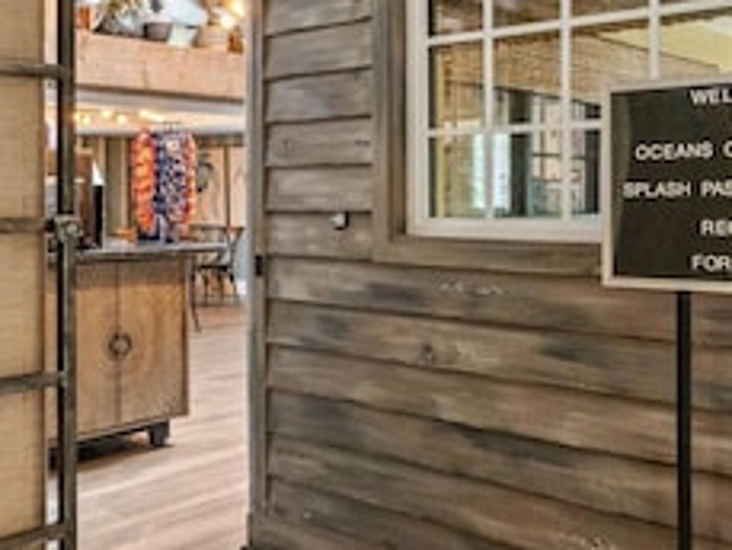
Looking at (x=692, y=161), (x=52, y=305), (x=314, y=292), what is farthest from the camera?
(x=314, y=292)

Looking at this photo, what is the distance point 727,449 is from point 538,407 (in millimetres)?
552

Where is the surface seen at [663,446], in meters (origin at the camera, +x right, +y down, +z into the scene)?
(0.79, 0.45, 2.63)

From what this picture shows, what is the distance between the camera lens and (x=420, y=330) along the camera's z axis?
3.14m

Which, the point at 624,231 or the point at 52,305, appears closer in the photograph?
the point at 624,231

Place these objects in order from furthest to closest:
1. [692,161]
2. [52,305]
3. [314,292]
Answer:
[314,292] > [52,305] > [692,161]

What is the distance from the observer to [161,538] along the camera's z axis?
3.94 m

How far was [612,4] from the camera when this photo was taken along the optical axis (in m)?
2.75

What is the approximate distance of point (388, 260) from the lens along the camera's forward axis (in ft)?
10.5

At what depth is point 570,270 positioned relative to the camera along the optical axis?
8.98 feet

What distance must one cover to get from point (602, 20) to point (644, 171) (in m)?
0.74

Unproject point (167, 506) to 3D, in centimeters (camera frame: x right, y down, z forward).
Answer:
(-89, 101, 431)

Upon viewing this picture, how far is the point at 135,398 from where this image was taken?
5081mm

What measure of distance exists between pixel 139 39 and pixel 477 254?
4599mm

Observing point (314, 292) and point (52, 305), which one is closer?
point (52, 305)

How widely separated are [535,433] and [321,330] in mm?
899

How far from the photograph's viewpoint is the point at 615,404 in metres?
2.72

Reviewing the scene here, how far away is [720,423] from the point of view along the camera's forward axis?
2.51 metres

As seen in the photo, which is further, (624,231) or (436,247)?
(436,247)

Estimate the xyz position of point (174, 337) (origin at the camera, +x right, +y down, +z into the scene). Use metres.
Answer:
(-1.07, 0.33, 5.28)

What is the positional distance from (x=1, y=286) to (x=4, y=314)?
8cm

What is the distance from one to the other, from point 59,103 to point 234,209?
1268 centimetres

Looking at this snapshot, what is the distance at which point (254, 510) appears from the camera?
3719 mm
